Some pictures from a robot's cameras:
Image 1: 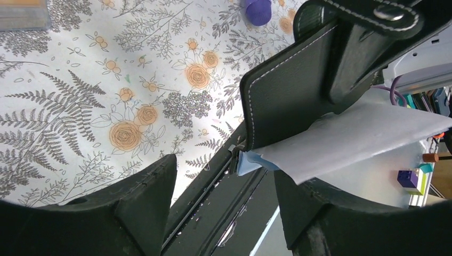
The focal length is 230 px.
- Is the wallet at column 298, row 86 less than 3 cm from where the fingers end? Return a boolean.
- false
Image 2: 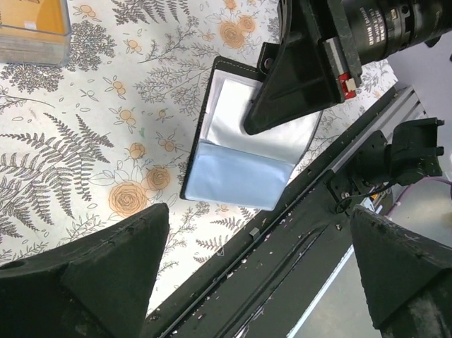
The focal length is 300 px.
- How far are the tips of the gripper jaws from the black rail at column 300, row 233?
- 32.1 cm
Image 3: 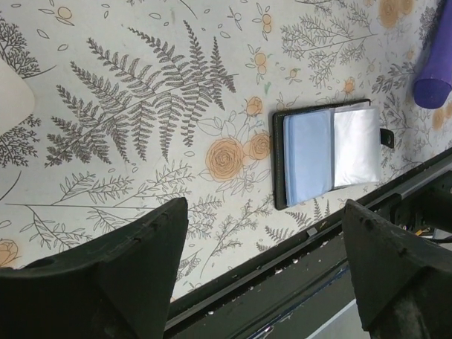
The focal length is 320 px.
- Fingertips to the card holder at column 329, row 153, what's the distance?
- 23.1 cm
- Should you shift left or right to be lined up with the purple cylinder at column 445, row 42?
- right
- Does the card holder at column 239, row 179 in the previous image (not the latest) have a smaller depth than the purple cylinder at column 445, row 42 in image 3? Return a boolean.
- true
